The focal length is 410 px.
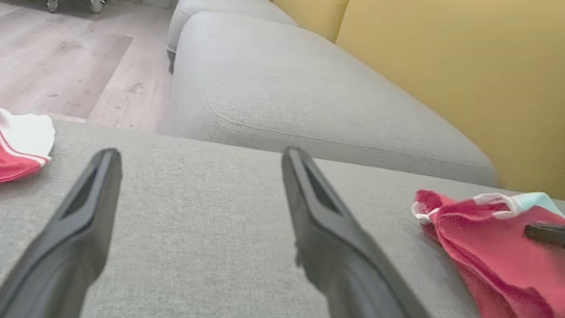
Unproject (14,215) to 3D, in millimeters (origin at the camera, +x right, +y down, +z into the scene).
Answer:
(-180, 40, 253)

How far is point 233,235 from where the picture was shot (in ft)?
1.014

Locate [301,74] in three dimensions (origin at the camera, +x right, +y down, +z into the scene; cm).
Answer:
(4.0, -18.0, 88.7)

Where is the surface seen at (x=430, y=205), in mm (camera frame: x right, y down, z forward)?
(121, 38, 376)

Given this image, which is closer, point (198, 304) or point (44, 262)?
point (44, 262)

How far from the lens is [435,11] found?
1148 mm

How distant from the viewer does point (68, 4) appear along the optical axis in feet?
8.341

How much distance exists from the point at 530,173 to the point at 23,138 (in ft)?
2.710

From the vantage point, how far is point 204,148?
44.9 centimetres

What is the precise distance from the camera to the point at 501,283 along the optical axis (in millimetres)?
296

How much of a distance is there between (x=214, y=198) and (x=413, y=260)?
0.162 metres

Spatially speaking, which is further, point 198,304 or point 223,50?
point 223,50

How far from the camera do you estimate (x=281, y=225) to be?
1.108 ft

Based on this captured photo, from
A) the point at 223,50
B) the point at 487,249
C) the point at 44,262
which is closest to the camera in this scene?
the point at 44,262

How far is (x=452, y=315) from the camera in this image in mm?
308

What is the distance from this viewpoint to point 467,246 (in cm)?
32.9

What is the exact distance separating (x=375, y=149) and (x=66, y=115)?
948 millimetres

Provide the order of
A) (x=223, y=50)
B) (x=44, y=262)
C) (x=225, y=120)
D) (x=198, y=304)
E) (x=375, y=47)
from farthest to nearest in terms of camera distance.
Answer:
1. (x=375, y=47)
2. (x=223, y=50)
3. (x=225, y=120)
4. (x=198, y=304)
5. (x=44, y=262)

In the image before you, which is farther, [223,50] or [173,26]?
[173,26]

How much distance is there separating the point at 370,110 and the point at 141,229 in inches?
23.40

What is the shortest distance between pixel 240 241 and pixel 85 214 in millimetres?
234

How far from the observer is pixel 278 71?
862mm

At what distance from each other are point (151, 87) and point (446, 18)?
107.2 centimetres
